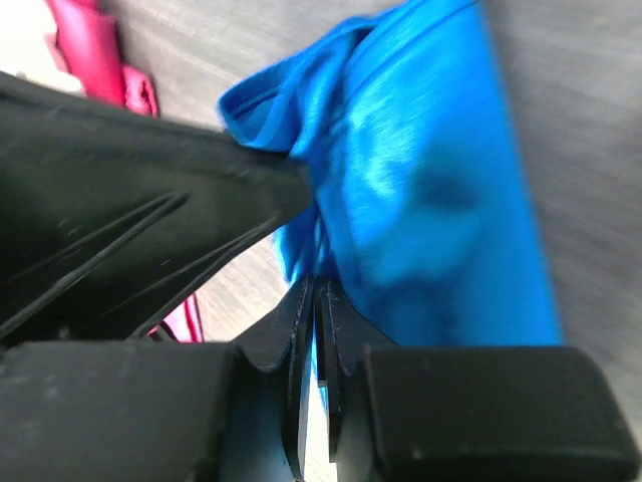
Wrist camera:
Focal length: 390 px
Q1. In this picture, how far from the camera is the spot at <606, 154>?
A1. 7.6 centimeters

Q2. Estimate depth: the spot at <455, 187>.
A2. 9.4 centimeters

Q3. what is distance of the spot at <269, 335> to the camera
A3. 8.9 centimeters

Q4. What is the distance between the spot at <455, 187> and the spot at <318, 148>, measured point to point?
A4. 3.9 centimeters

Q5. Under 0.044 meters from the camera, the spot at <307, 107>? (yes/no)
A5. no

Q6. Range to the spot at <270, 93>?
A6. 11.3 centimeters

